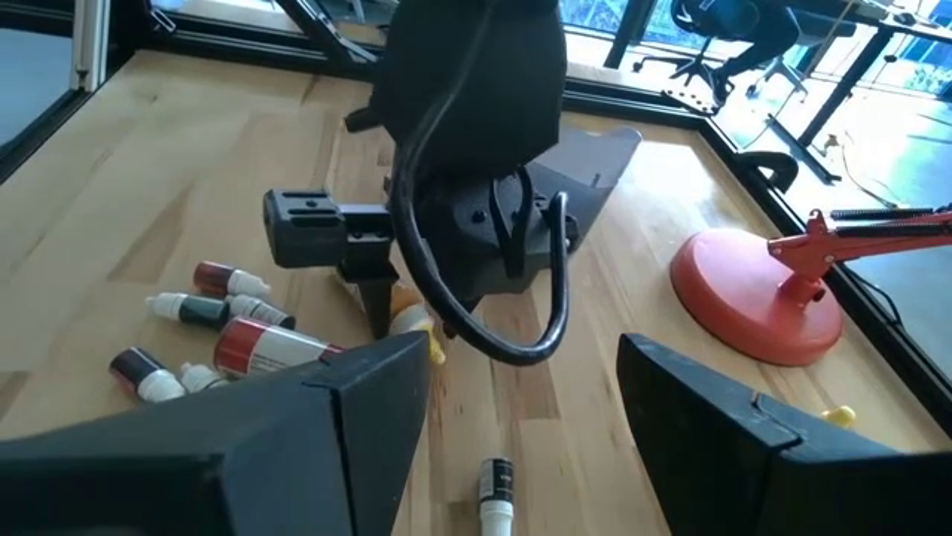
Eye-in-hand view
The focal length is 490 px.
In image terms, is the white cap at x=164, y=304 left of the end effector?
Yes

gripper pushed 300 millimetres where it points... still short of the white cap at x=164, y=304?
No

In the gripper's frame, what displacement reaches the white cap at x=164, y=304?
Left: 211 millimetres, down: 70 millimetres, forward: 175 millimetres

